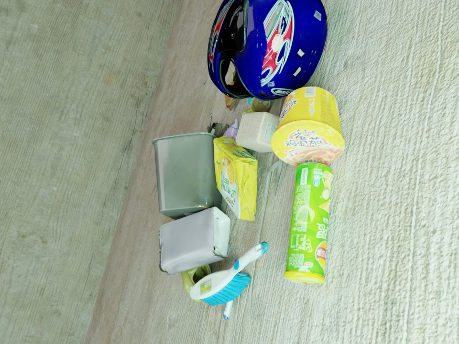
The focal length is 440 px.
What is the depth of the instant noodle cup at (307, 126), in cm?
85.7
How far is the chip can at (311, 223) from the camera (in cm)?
80.5
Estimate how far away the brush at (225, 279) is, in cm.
99.4
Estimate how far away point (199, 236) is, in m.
1.164
